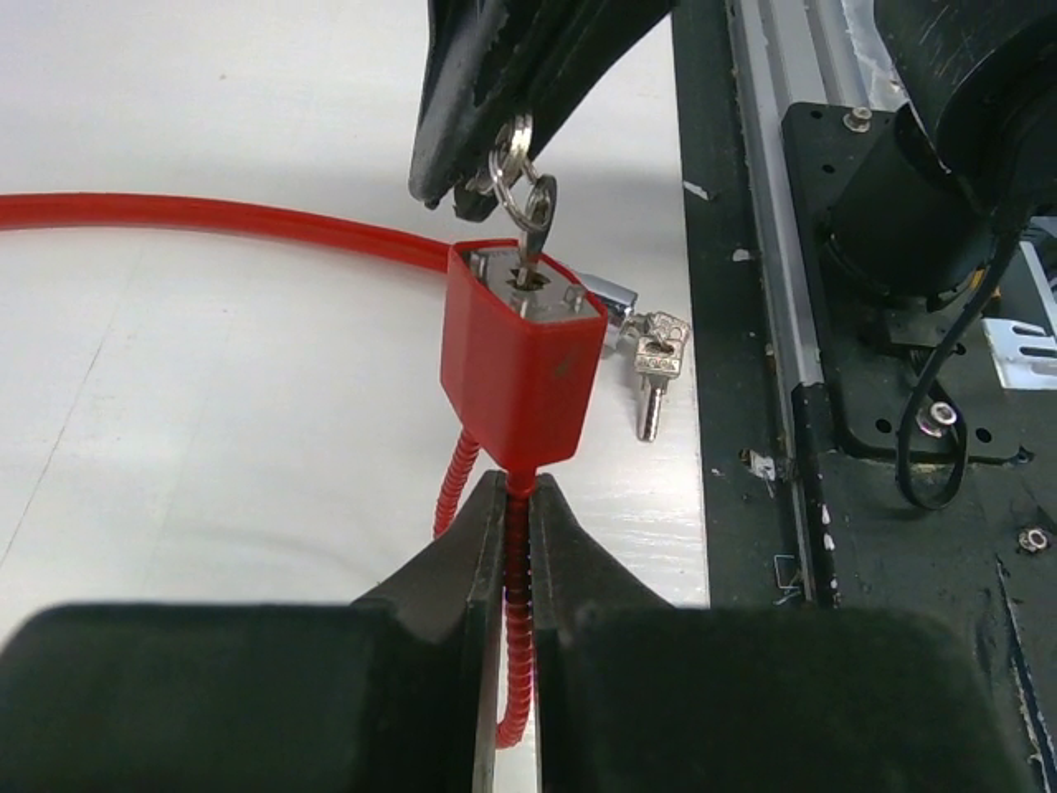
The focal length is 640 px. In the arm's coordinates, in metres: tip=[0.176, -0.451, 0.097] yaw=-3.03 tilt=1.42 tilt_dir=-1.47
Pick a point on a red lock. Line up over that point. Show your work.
Red lock: pixel (516, 365)
Spot straight below the gripper: (516, 485)
Offset right in the picture: about -0.003 m
Offset up in the picture: about -0.003 m
Picture right, in the arm's axes = (cos(yaw), sin(yaw)) = (cos(-3.03), sin(-3.03)) = (-0.994, -0.111)
Picture up, in the arm's axes = (-sin(yaw), cos(yaw)) = (0.111, -0.994)
Move = offset right * picture right + offset up * picture up = -0.003 * (-0.994, -0.111) + (-0.003) * (0.111, -0.994) = (0.003, 0.003) m
Target = tip + move = (0.176, -0.451) + (0.003, 0.003) = (0.179, -0.448) m
Distance to move = sqrt(0.003^2 + 0.003^2) = 0.004 m
Lined up before moving (within 0.02 m)? 0.004 < 0.02, so yes
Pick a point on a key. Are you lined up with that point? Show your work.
Key: pixel (532, 220)
Spot straight below the gripper: (516, 485)
Offset right in the picture: about -0.001 m
Offset up in the picture: about 0.020 m
Picture right, in the arm's axes = (cos(yaw), sin(yaw)) = (cos(-3.03), sin(-3.03)) = (-0.994, -0.111)
Picture up, in the arm's axes = (-sin(yaw), cos(yaw)) = (0.111, -0.994)
Move = offset right * picture right + offset up * picture up = -0.001 * (-0.994, -0.111) + 0.020 * (0.111, -0.994) = (0.003, -0.020) m
Target = tip + move = (0.176, -0.451) + (0.003, -0.020) = (0.179, -0.471) m
Distance to move = sqrt(0.003^2 + (-0.020)^2) = 0.02022 m
Lined up (within 0.02 m)? 0.02022 >= 0.02, so no
